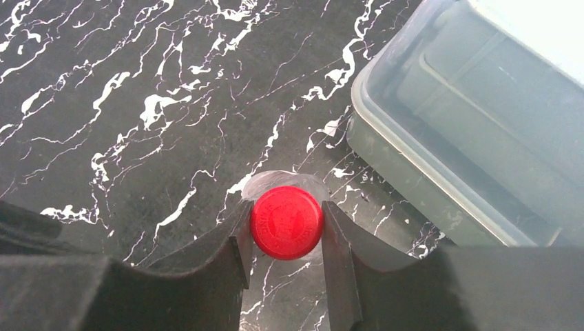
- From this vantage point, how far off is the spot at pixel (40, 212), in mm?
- Around 289 millimeters.
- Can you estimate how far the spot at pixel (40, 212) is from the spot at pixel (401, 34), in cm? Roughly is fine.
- About 35 centimeters, straight-line.
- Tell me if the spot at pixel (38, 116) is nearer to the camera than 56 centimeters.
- Yep
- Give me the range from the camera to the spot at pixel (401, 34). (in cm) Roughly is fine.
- Its depth is about 18 centimeters.
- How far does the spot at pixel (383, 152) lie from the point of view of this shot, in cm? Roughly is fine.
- The camera is 24 centimeters from the spot at pixel (383, 152).
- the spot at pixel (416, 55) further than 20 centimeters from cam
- Nope
